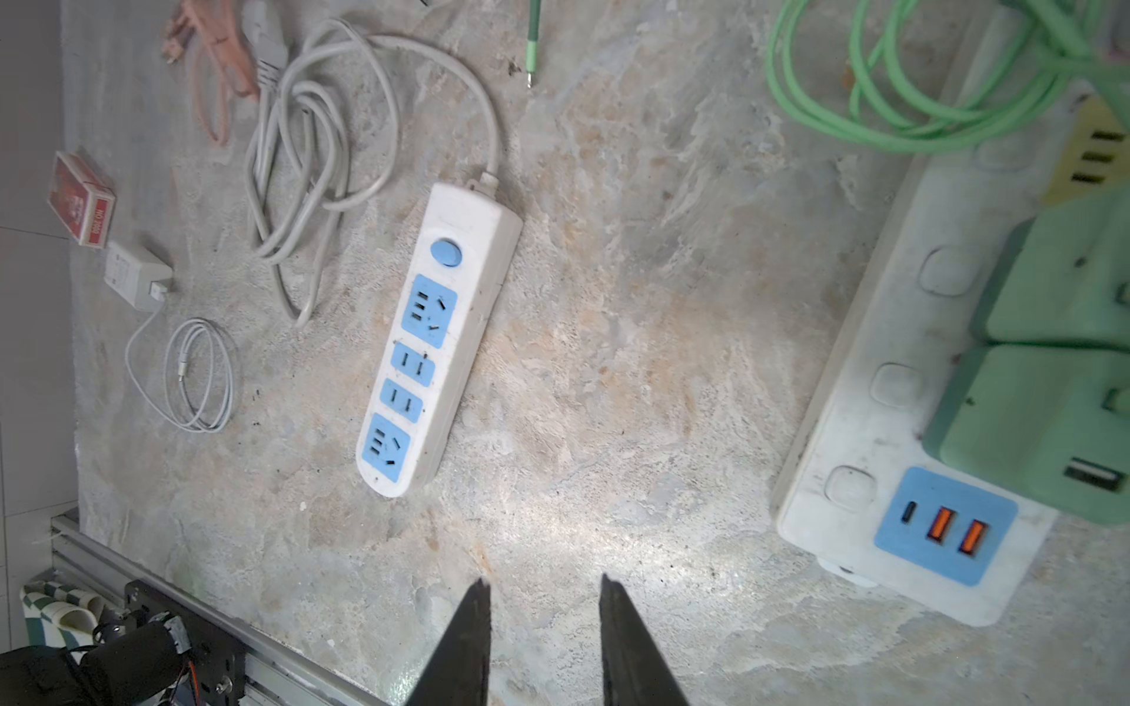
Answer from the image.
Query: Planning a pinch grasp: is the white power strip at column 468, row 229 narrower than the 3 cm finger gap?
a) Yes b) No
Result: b)
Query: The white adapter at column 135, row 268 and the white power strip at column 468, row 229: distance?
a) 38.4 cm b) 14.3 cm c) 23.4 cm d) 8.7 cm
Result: a)
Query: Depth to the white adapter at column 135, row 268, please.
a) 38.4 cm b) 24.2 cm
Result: a)
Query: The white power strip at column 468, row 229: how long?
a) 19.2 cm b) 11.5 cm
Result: a)
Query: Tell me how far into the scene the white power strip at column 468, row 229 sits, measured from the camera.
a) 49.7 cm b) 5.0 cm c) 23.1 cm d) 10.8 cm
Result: c)
